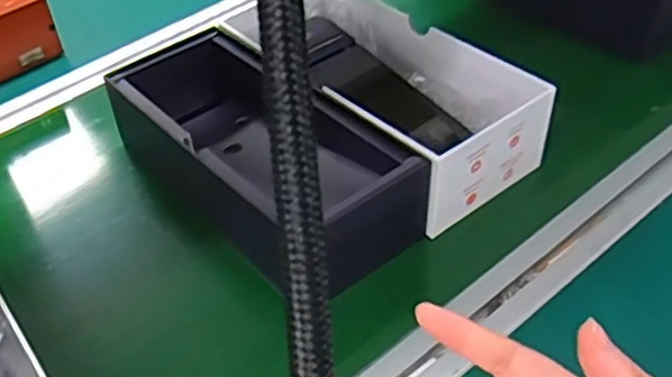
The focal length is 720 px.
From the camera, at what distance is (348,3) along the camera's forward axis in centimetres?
64.8

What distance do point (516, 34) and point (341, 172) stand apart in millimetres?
344

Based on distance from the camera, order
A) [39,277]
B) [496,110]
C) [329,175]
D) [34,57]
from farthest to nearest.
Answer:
[39,277]
[34,57]
[496,110]
[329,175]

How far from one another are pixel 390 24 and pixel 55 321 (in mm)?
537

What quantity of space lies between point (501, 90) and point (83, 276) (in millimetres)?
555

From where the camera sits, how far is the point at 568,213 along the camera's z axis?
1.867 ft

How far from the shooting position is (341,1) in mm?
653

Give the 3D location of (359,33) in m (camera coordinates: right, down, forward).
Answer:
(0.019, -0.137, 0.652)

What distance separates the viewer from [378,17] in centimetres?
63.4

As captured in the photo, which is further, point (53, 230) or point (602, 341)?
point (53, 230)

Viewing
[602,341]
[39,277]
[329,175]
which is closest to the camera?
[602,341]

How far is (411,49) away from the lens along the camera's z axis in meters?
0.62

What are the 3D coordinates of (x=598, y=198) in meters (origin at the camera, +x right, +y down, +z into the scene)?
(0.196, 0.008, 0.565)

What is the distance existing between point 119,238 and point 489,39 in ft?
1.60

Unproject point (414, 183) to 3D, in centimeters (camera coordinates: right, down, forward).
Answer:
(5.1, -0.3, 49.0)

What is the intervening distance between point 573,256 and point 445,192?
0.330ft

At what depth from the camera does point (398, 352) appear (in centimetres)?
42.9

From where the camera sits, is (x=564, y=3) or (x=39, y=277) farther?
(x=39, y=277)

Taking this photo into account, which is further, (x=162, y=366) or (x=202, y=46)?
(x=162, y=366)

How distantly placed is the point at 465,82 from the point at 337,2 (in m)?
0.14

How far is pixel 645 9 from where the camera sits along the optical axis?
0.65m

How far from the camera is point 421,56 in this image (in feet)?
2.03

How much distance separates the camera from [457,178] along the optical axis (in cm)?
50.7
